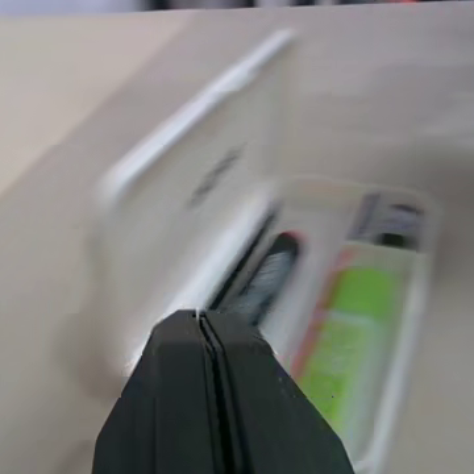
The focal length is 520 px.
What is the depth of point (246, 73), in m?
0.20
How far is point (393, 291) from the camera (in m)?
0.22
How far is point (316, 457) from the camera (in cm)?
6.3
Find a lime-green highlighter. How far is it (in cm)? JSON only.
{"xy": [342, 365], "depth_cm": 18.6}
